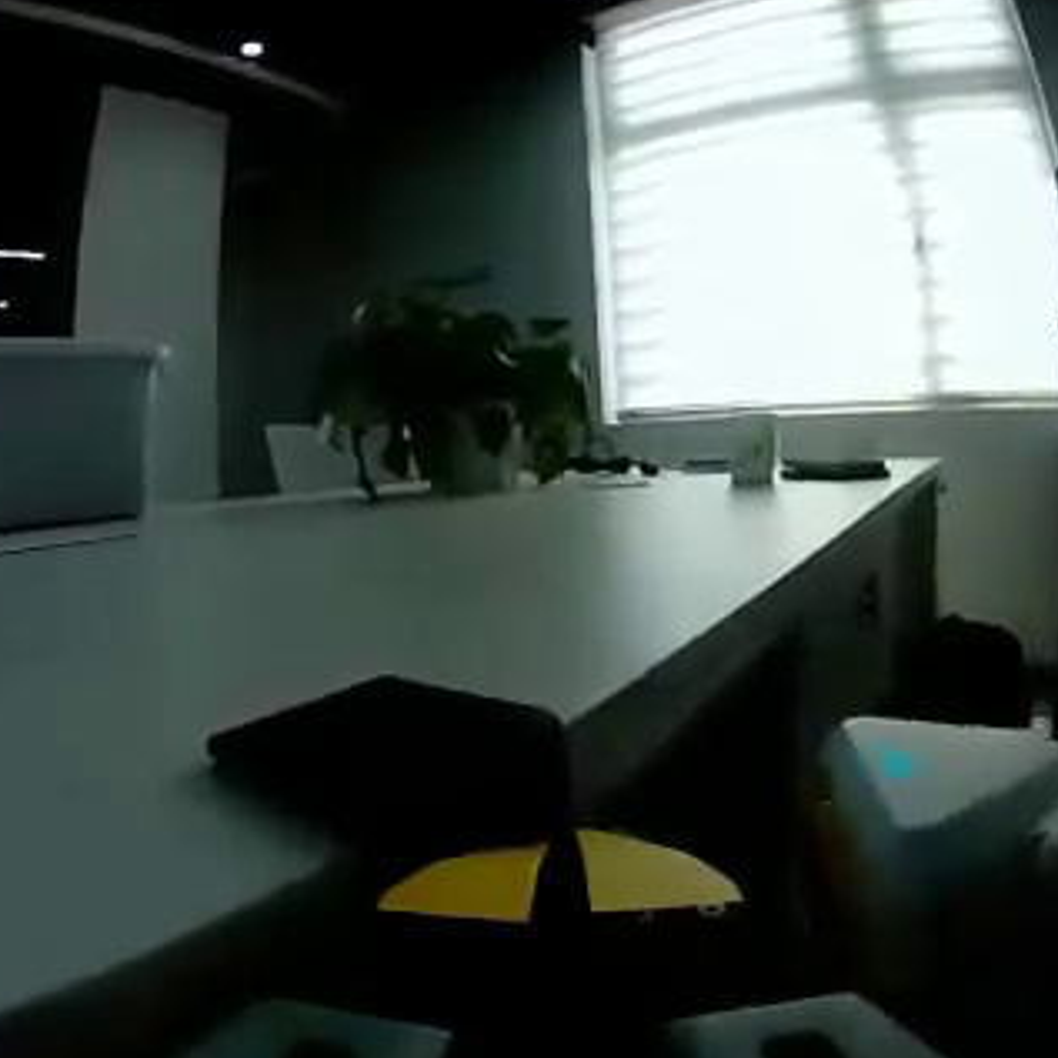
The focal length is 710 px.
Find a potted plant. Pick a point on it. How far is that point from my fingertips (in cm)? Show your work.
Where the fingertips would meet: pixel (543, 767), depth ≈ 12.4 cm
Potted plant: pixel (475, 398), depth ≈ 95.4 cm
Forward = object depth − fingertip depth = 95.4 − 12.4 = 83.0 cm
Right of the fingertips ≈ -10.9 cm
Down from the fingertips ≈ -18.3 cm
Distance = √(forward² + right² + down²) = √(83.0² + (-10.9)² + (-18.3)²) = 85.7 cm
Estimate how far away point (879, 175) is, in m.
2.056
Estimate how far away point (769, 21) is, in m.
2.194
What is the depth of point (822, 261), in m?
2.211
